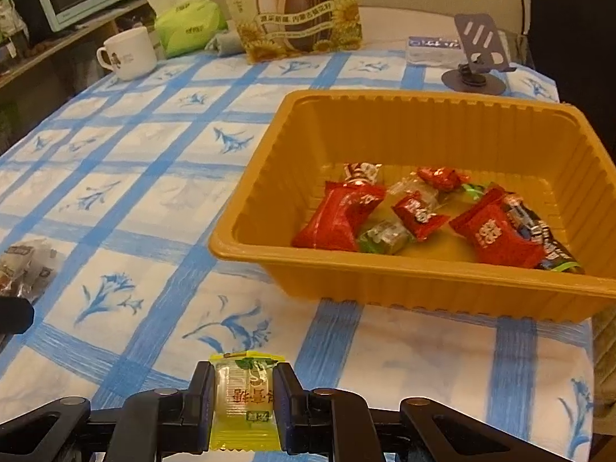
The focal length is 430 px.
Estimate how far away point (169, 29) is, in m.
0.73
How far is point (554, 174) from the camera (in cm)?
30.0
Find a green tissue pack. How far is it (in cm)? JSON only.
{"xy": [186, 21], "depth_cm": 72.5}
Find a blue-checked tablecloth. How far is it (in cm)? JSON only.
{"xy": [142, 195], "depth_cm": 42.7}
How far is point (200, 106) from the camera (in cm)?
55.1
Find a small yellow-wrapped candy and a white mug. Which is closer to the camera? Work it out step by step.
Small yellow-wrapped candy: at (245, 403), depth ≈ 13.1 cm
White mug: at (129, 54), depth ≈ 68.5 cm
Depths: 13.1 < 68.5
Answer: small yellow-wrapped candy
